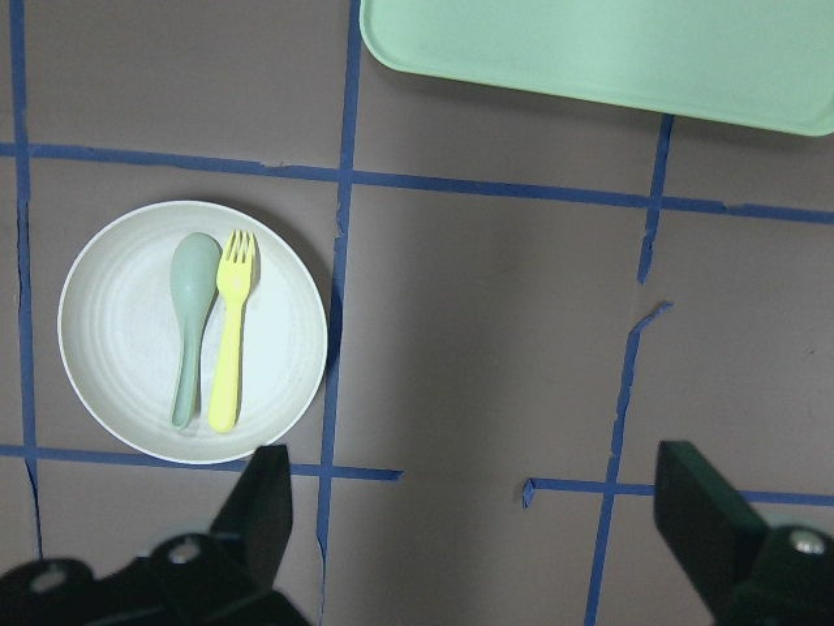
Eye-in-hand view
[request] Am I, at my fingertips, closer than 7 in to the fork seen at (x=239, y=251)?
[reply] No
